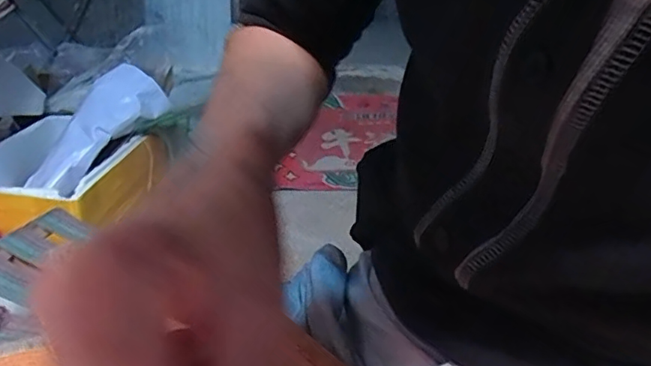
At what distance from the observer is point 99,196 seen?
1.013 m

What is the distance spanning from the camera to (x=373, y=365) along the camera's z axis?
0.329 meters

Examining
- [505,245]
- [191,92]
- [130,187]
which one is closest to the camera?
[505,245]

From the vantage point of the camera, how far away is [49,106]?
4.686 feet

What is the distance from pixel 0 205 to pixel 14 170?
5.81 inches

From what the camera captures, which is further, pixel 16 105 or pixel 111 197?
pixel 16 105

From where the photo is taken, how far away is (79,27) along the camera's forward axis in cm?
240.3

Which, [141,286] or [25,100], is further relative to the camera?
[25,100]

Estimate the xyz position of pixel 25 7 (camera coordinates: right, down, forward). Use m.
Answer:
(-1.221, -0.715, 2.142)

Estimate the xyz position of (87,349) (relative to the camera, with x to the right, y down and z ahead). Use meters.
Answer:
(-0.060, 0.042, 0.133)

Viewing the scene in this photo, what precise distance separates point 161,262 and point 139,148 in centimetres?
112.8

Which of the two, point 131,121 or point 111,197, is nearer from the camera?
point 111,197

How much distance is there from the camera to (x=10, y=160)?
111.5cm

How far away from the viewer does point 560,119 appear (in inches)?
6.69

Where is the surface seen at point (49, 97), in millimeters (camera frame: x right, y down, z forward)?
(-758, -234, 1446)

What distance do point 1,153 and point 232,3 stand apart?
150.1 centimetres

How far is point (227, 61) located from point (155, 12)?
235.0 centimetres

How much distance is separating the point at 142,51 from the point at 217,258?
1.457 metres

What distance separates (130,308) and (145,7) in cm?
259.0

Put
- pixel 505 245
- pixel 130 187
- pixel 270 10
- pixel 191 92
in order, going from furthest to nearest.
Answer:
1. pixel 191 92
2. pixel 130 187
3. pixel 270 10
4. pixel 505 245

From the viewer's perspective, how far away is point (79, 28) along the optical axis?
241.3 cm

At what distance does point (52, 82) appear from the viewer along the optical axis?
5.070 ft

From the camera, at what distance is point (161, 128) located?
1270 mm
